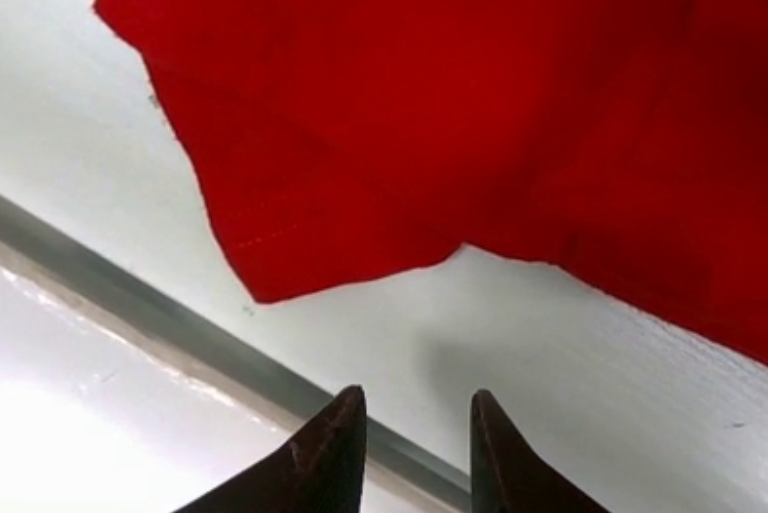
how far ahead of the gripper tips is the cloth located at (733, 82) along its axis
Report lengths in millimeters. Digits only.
34

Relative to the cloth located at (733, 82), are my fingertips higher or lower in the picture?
lower

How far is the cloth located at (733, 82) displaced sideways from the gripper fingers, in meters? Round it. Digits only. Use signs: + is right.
0.06

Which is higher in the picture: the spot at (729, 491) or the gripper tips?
the gripper tips

